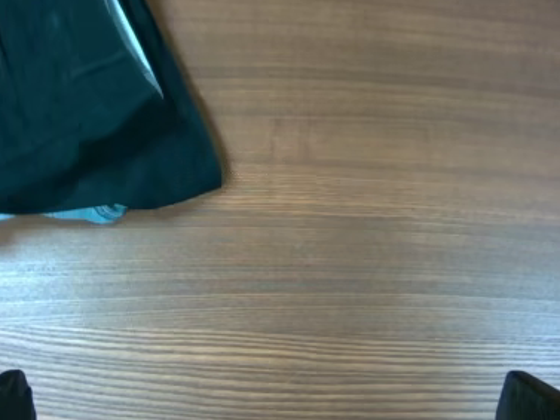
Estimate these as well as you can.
- What depth would a depth sensor at the camera report for the point at (83, 417)? Answer in cm.
- The range from the camera to the point at (83, 417) is 42 cm.
- Report the depth value at the point at (88, 256). Answer in cm.
- The distance between the lens and the point at (88, 256) is 45 cm.
- Tell me the distance from the viewpoint to the point at (458, 52). Answer in cm.
- The point at (458, 52) is at a depth of 56 cm.
- Figure out whether the point at (18, 382) or the point at (52, 149) is nearer the camera.
- Between the point at (52, 149) and the point at (18, 382), the one that comes first in depth is the point at (18, 382).
- is the point at (3, 416) further away than 3.7 cm from cam
- yes
- If I'm looking through this camera, how far away is the point at (265, 267)? Answer in cm.
- The point at (265, 267) has a depth from the camera of 47 cm.
- The point at (265, 267) to the point at (3, 416), how far? Answer in cm.
- The segment joining the point at (265, 267) and the point at (3, 416) has a length of 39 cm.
